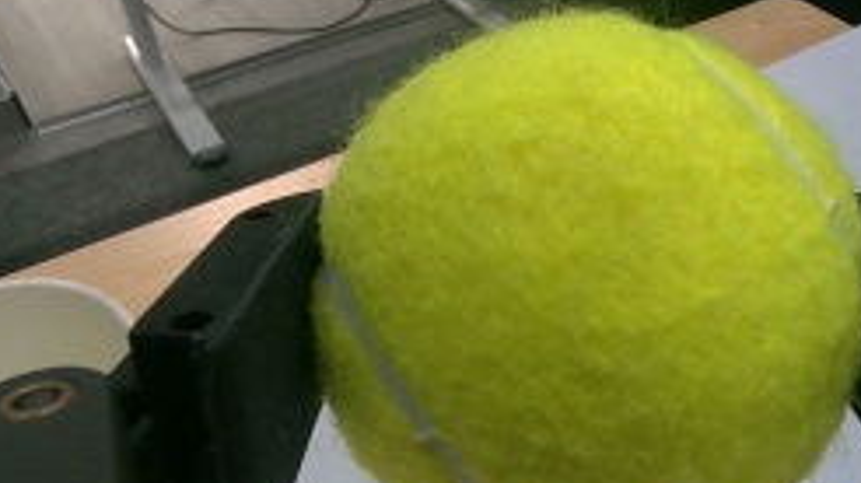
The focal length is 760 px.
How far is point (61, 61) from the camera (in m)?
1.75
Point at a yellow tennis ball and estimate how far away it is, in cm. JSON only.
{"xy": [586, 285], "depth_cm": 8.0}
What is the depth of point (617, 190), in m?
0.08
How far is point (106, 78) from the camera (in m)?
1.71
